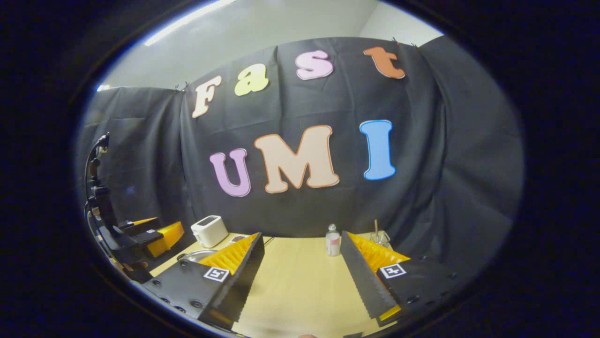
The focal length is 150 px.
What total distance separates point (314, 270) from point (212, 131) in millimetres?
958

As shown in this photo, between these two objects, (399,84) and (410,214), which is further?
(410,214)

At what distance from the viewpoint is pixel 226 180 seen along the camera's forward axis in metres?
0.775

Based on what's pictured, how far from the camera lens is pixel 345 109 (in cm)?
59.4

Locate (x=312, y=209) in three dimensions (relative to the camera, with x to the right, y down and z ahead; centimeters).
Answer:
(5.6, 19.9, 70.7)

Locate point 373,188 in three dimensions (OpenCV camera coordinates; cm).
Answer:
(33.0, 8.0, 63.1)

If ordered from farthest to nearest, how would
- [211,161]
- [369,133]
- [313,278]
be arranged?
[211,161]
[369,133]
[313,278]

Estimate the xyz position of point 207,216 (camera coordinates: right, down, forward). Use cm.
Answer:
(-65.2, 34.3, 87.9)

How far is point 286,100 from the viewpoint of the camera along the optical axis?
635 millimetres

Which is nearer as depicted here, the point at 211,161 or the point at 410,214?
the point at 410,214

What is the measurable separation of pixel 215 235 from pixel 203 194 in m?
0.317

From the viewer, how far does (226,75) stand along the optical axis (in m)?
0.665

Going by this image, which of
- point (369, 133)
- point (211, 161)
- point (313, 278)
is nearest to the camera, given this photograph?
point (313, 278)

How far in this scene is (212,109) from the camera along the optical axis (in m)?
0.725

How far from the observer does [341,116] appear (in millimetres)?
603

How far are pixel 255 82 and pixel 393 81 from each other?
0.709 m

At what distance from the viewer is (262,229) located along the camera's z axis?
0.790 meters

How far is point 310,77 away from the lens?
0.598m

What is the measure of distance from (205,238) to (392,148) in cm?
113.6

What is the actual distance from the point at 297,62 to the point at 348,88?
12.55 inches

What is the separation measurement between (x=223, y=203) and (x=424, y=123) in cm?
119.3

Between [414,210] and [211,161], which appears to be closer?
[414,210]

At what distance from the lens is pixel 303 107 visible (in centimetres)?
62.7
